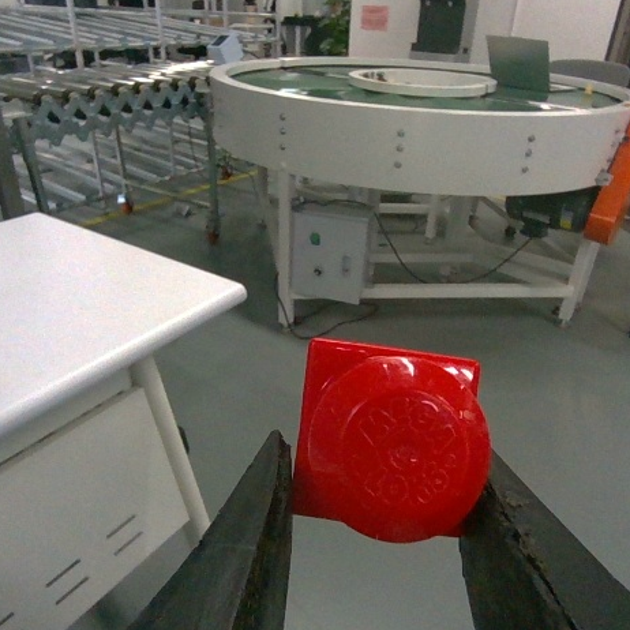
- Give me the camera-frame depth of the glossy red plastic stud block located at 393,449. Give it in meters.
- ~0.079 m
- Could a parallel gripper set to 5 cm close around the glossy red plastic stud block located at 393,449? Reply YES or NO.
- YES
